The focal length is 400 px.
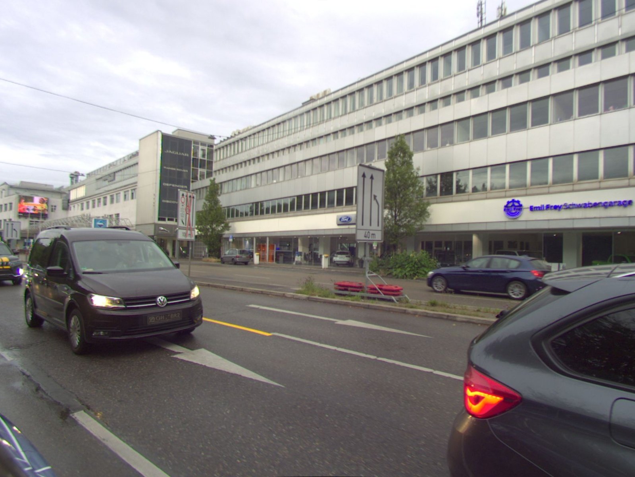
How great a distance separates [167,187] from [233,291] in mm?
54137

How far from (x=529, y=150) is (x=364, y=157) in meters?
14.0

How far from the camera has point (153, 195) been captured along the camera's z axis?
200ft

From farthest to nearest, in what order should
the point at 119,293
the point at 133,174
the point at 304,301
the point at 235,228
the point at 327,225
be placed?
the point at 133,174 → the point at 235,228 → the point at 327,225 → the point at 304,301 → the point at 119,293

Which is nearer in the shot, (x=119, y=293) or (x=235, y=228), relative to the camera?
(x=119, y=293)

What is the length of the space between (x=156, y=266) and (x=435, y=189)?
30.3 meters

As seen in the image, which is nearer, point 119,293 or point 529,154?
point 119,293

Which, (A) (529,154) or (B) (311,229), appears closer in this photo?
(A) (529,154)

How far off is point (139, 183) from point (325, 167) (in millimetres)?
37905

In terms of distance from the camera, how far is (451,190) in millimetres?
33897

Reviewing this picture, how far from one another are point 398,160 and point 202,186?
4066cm

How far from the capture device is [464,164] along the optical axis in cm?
2664

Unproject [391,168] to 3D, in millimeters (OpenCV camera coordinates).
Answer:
(5090, -4683, 27119)

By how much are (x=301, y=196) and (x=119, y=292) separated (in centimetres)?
3724

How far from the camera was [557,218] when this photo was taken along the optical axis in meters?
22.0

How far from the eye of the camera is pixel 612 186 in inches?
791

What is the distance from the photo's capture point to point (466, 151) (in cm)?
2663

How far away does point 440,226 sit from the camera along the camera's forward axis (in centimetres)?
2796

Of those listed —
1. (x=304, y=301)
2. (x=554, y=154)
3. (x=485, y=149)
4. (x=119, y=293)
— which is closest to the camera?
(x=119, y=293)

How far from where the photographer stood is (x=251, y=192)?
4883 cm

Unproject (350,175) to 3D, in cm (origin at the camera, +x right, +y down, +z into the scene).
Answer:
(293, -541, 3534)

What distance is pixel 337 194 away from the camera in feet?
129

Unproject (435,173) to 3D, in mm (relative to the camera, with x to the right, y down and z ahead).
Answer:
(8584, -4545, 28643)
